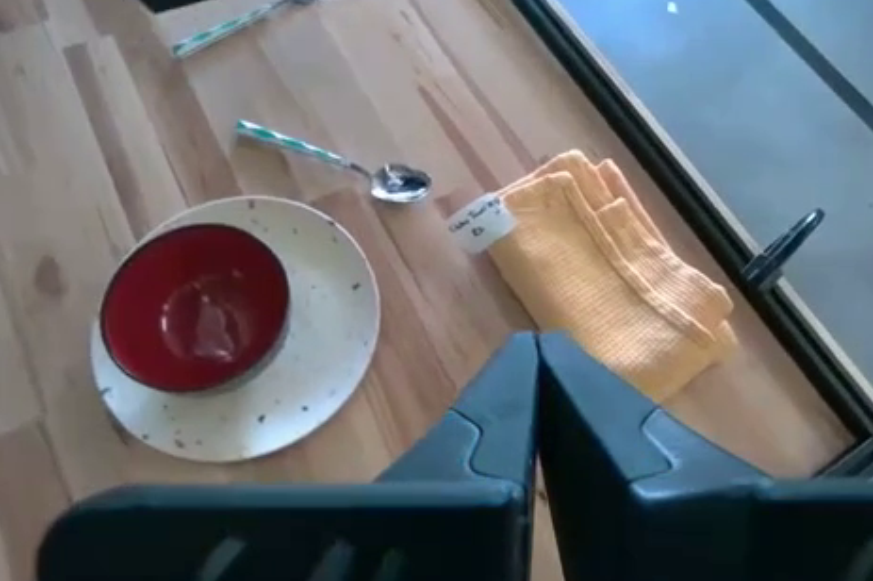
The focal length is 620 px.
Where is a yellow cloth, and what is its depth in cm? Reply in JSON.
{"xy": [604, 285], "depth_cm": 47.0}
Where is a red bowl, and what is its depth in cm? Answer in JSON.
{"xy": [197, 297], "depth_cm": 42.8}
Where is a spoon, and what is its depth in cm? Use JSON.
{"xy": [398, 182], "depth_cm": 51.9}
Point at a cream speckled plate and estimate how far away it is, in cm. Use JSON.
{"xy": [230, 427], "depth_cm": 42.0}
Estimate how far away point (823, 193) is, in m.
1.645
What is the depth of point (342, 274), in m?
0.478
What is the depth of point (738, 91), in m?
1.779
